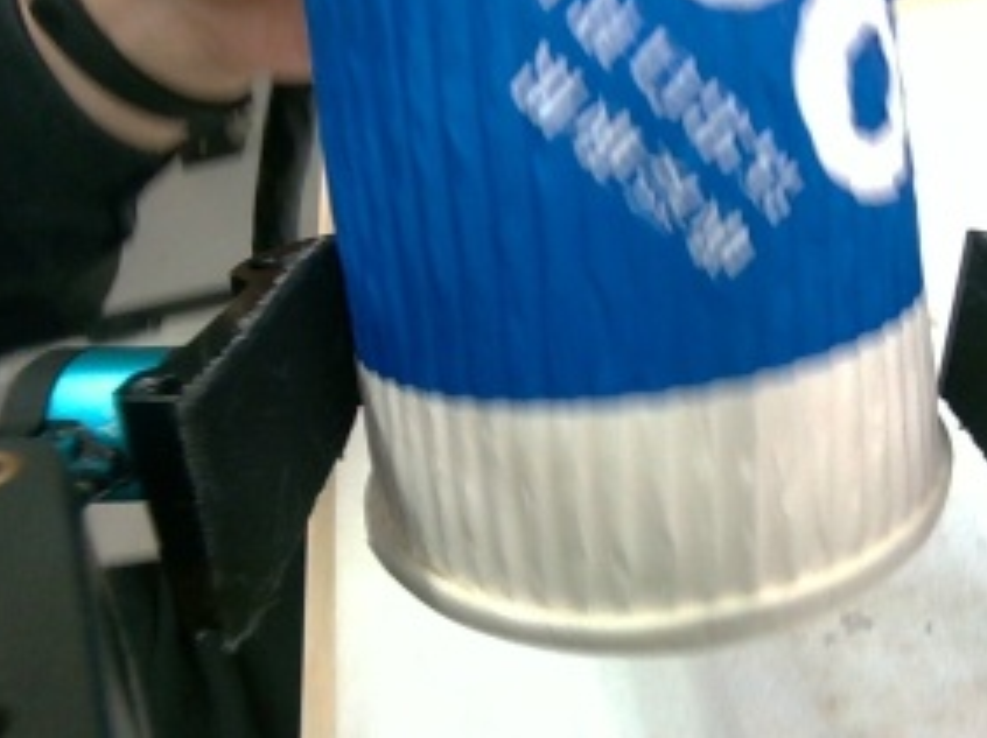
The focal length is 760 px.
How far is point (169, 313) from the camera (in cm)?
164.0
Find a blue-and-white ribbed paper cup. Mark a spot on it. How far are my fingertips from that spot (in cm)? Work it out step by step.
Where the fingertips would meet: pixel (651, 361), depth ~ 11.2 cm
Blue-and-white ribbed paper cup: pixel (614, 117), depth ~ 7.7 cm
Ahead = object depth - fingertip depth = 7.7 - 11.2 = -3.5 cm
Right of the fingertips ~ -0.6 cm
Down from the fingertips ~ -2.7 cm
Total distance = sqrt(ahead**2 + right**2 + down**2) = sqrt((-3.5)**2 + (-0.6)**2 + (-2.7)**2) = 4.5 cm
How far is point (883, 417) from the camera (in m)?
0.091
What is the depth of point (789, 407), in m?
0.085
